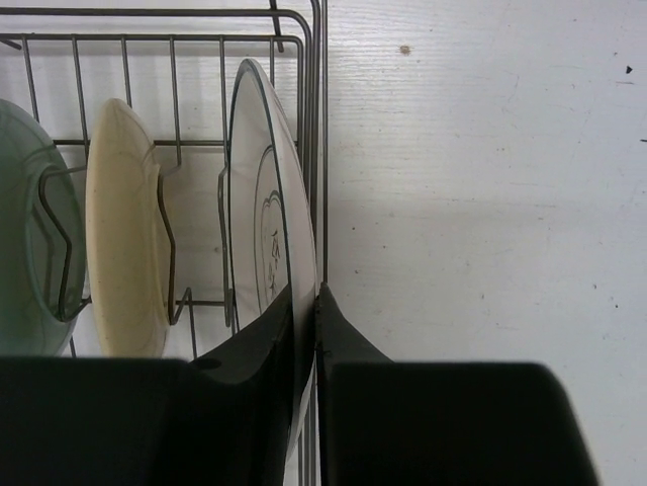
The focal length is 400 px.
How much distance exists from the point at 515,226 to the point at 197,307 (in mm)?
242

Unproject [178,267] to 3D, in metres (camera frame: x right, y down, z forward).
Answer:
(-0.108, 0.014, 0.295)

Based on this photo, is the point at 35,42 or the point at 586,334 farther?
the point at 586,334

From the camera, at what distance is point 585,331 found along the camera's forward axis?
0.297 metres

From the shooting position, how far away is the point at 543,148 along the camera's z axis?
26.5 centimetres

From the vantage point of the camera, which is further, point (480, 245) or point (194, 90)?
point (480, 245)

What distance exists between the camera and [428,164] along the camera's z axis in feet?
0.886

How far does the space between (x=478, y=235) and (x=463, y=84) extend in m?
0.103

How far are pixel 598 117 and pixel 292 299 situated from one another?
257 mm

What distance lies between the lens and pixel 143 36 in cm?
25.2

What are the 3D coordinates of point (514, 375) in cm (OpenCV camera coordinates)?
(1.6, 1.1, 3.3)

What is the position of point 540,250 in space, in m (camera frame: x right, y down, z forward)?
(0.156, 0.001, 0.283)

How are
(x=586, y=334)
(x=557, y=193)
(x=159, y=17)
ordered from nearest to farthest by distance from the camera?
1. (x=159, y=17)
2. (x=557, y=193)
3. (x=586, y=334)

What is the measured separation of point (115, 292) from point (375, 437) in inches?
5.72

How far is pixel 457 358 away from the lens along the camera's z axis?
0.306 meters

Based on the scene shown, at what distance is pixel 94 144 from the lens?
6.08 inches

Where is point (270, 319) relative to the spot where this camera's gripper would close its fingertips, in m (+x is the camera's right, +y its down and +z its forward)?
(-0.008, 0.002, -0.044)

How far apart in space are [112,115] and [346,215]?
0.520 feet

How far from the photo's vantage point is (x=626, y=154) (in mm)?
264

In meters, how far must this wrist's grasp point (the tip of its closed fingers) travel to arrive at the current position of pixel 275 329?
0.051

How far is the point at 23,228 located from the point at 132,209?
5.9cm

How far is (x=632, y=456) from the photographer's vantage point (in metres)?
0.325

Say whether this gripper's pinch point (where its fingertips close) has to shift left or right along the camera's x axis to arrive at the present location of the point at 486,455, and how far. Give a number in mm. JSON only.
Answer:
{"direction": "right", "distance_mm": 19}

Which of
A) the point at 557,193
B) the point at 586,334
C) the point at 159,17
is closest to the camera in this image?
the point at 159,17

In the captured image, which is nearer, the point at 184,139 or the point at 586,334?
the point at 184,139

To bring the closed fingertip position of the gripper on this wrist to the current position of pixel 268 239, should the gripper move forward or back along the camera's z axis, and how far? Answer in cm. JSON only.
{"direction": "forward", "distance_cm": 4.7}

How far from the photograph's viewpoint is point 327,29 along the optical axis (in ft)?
0.821
